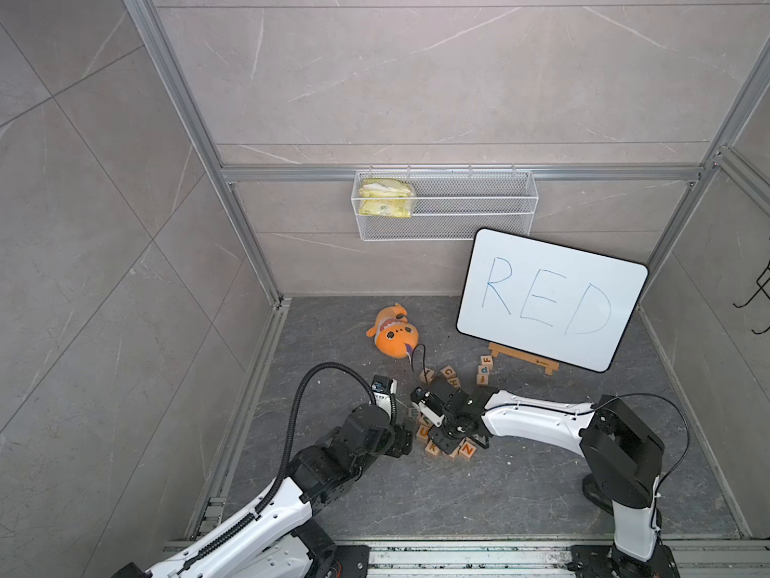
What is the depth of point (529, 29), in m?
0.73
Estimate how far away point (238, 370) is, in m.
1.08
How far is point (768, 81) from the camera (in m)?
0.78
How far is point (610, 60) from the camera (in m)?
0.77
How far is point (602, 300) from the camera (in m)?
0.93
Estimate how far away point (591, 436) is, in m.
0.49
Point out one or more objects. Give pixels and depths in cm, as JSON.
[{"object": "wooden easel stand", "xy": [549, 366], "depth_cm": 101.4}, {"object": "white wire mesh basket", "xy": [408, 203], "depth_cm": 89.4}, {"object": "white whiteboard with RED", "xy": [521, 293], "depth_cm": 97.3}, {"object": "yellow packet in basket", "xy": [390, 198], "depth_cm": 89.4}]
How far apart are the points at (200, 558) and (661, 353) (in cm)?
120.6
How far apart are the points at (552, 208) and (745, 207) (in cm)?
41.9
